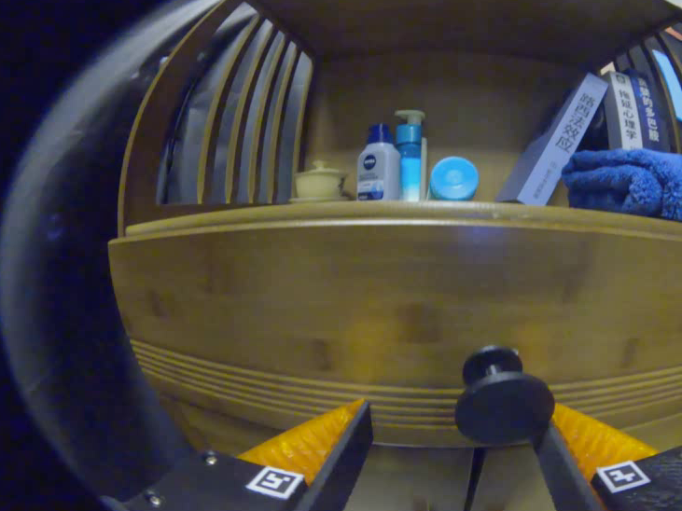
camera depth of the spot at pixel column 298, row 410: 158 mm.
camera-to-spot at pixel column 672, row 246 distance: 83 mm.
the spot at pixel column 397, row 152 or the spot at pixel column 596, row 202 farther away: The spot at pixel column 397, row 152.
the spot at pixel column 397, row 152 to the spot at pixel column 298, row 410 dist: 362 mm.
